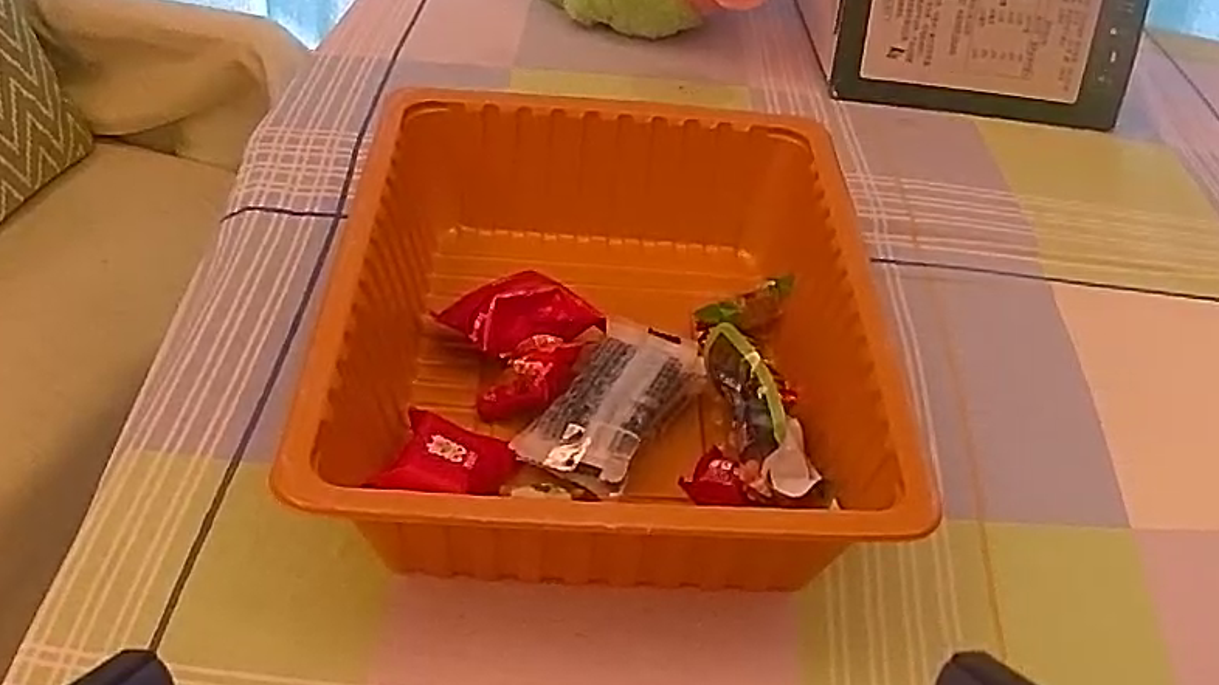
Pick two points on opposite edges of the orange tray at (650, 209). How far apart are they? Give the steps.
Physical size ~ 21.6 cm
Edge pixels: (315, 325), (897, 361)
Size in pixels = sqrt((897 - 315)**2 + (361 - 325)**2) = 583 px
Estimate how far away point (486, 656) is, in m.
0.39
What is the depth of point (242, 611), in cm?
39.8
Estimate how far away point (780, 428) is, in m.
0.42
